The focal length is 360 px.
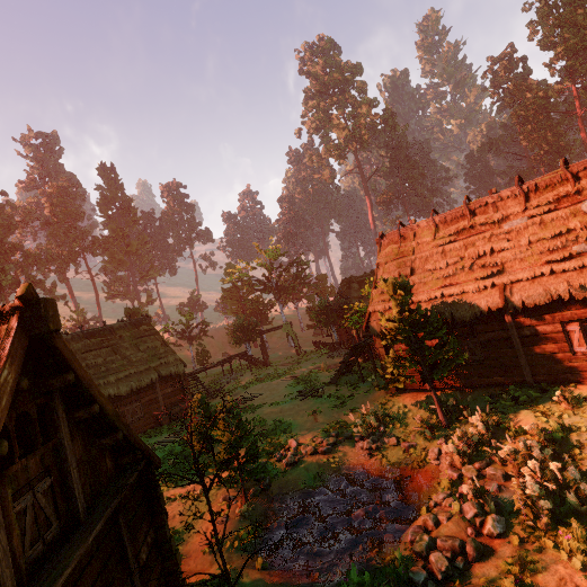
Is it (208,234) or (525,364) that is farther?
(208,234)

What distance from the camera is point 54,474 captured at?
21.2 feet

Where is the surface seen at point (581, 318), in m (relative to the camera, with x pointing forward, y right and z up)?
(13.15, 10.04, -0.81)

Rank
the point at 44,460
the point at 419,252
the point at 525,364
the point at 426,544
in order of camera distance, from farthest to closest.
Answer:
1. the point at 419,252
2. the point at 525,364
3. the point at 426,544
4. the point at 44,460

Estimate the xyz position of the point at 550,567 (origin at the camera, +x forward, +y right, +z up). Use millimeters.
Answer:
(8019, 5239, -5568)

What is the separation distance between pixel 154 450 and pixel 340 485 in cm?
1082

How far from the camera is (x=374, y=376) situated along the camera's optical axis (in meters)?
21.6

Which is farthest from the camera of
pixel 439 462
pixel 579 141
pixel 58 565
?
pixel 579 141

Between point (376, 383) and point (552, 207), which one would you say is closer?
point (552, 207)

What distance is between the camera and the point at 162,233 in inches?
2685

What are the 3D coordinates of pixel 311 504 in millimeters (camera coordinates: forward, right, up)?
(13628, 619, -7577)

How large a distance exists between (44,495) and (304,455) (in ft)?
36.9

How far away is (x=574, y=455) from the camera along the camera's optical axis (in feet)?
35.2

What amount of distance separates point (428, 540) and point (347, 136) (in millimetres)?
69759

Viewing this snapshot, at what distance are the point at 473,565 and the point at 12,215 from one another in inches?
2603

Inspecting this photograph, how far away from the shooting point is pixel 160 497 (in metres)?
9.54

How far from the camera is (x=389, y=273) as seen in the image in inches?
756

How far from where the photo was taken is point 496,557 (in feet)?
28.7

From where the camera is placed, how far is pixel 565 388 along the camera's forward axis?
44.2 ft

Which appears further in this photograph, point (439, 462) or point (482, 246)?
point (482, 246)

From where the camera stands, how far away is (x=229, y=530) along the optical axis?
481 inches

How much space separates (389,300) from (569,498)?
10.3 metres

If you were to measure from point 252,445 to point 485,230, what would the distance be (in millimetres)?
13626
